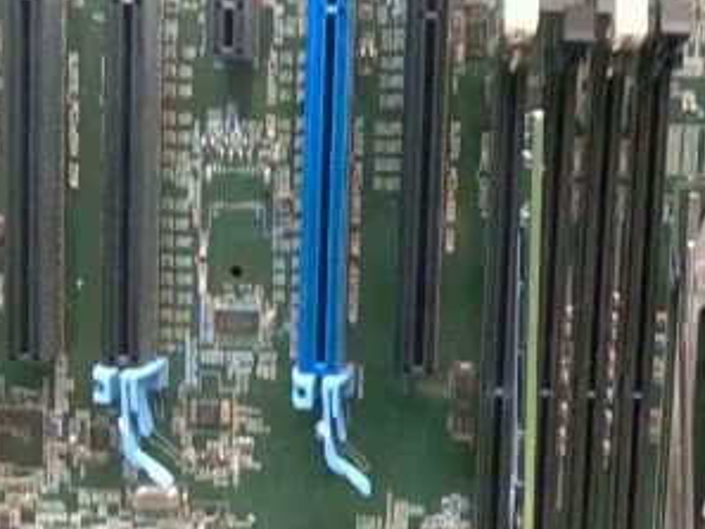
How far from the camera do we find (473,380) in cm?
20.8

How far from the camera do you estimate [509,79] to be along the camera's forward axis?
0.20 meters

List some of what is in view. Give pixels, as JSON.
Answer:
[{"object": "ram", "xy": [532, 342]}]

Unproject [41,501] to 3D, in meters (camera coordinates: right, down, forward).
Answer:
(-0.068, 0.053, 0.218)

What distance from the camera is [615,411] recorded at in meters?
0.20

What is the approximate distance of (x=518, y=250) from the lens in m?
0.20

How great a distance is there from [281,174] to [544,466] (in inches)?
3.42

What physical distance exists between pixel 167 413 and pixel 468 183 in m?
0.08

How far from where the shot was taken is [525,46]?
0.623ft

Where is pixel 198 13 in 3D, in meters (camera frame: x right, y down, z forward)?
(-0.032, -0.054, 0.205)

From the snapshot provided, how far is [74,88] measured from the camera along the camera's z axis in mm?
209

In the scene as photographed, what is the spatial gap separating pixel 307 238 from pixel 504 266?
43 mm

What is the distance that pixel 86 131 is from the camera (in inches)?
8.25

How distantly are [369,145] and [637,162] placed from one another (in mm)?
59

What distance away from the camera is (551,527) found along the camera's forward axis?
8.12 inches
